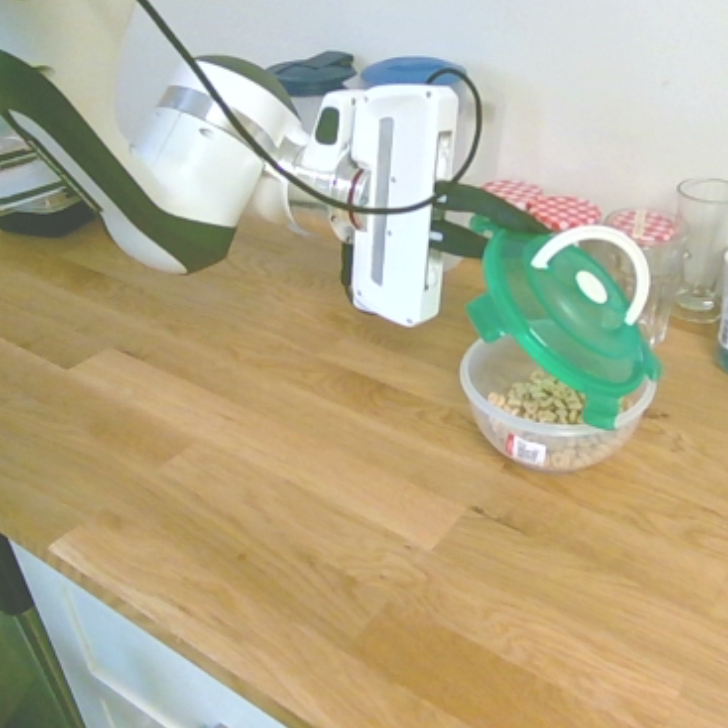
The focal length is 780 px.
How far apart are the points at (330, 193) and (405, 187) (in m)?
0.064
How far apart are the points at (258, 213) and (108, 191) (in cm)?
18.9
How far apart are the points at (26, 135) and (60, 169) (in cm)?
3.4
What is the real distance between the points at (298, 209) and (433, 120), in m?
0.145
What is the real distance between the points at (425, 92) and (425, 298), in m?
0.172
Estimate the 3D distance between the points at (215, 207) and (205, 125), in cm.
6.2
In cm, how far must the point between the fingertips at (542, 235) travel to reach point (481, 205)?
5.4
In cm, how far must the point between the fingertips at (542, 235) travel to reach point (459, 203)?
7.2
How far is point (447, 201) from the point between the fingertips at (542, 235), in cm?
8.3
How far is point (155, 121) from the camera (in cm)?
60.5
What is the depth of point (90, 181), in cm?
51.7
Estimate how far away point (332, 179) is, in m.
0.643
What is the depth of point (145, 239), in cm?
57.8
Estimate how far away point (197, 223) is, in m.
0.593
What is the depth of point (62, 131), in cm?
46.5
